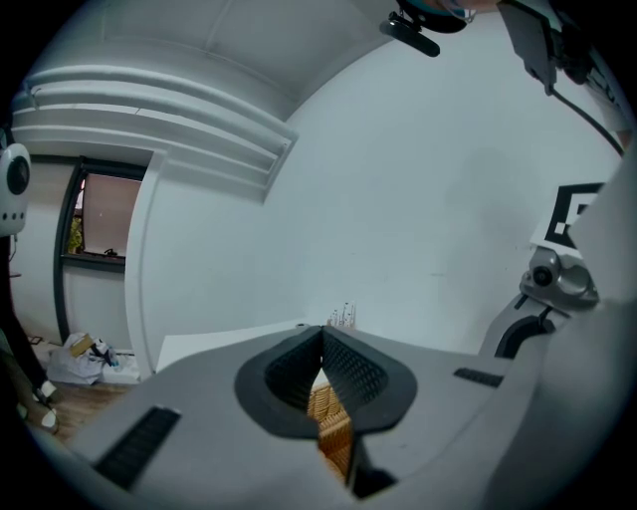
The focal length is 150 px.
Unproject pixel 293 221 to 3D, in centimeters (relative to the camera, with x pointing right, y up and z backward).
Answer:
(-16.4, 20.1, -92.1)

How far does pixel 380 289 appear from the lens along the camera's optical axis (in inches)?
18.81

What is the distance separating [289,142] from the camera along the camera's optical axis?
3.622ft

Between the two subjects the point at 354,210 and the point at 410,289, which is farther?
the point at 354,210

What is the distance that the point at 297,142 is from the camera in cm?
104.2

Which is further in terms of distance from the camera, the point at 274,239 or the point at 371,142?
the point at 274,239

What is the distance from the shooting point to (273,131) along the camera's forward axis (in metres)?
0.98

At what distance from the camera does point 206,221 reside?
1.02m

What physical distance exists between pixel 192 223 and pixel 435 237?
1.44 m

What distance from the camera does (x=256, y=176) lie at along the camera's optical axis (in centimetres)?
130.6

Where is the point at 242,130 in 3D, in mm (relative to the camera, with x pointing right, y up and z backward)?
(-586, 936, -880)

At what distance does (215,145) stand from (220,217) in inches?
25.83

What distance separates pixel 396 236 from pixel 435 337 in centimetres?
32.7

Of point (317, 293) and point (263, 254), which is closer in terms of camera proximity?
point (317, 293)

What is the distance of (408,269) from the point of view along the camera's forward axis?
0.42 m

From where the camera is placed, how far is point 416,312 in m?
0.38

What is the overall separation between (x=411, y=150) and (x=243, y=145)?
1319mm

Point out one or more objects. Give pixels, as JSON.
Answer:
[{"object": "basket", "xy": [332, 439]}]
